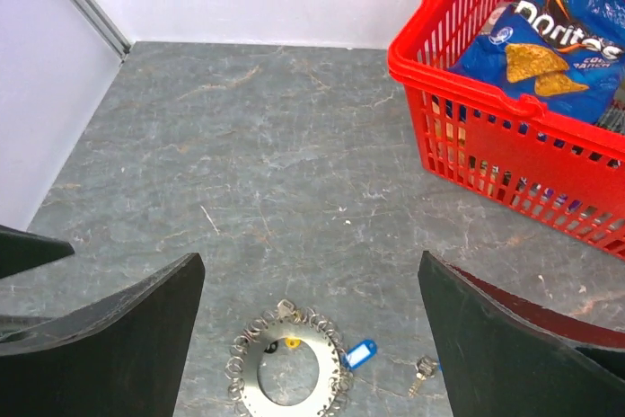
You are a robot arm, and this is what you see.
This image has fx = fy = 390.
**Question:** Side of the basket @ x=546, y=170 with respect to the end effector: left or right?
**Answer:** right

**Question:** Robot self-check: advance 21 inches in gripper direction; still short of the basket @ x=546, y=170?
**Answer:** nope

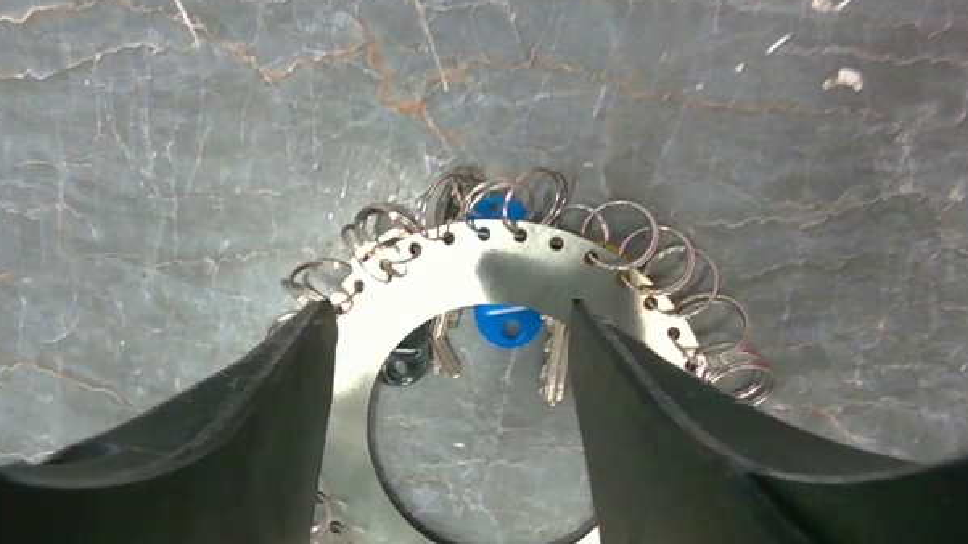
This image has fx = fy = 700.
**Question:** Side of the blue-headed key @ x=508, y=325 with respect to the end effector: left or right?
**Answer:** right

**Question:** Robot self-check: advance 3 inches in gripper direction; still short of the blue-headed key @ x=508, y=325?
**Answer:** nope

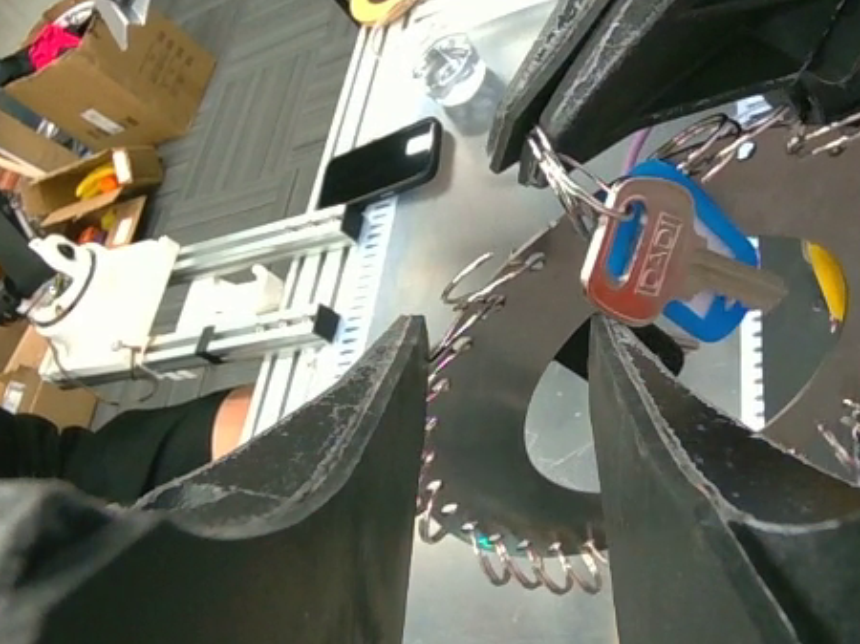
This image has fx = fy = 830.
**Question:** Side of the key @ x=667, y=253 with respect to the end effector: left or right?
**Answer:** right

